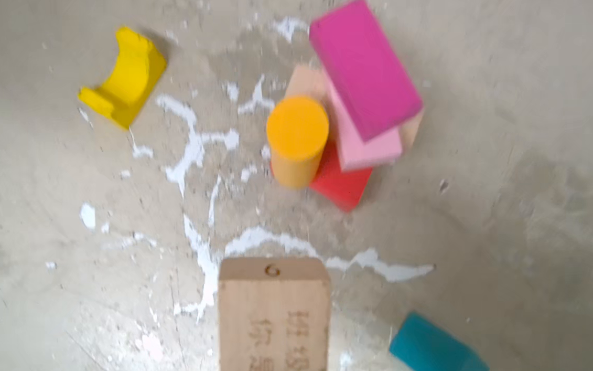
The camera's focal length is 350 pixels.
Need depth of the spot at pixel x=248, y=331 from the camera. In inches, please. roughly 2.9 in
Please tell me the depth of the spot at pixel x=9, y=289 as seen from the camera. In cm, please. roughly 23.6 cm
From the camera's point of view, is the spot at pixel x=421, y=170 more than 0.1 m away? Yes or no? yes
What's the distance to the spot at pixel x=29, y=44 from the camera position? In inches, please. roughly 10.8 in
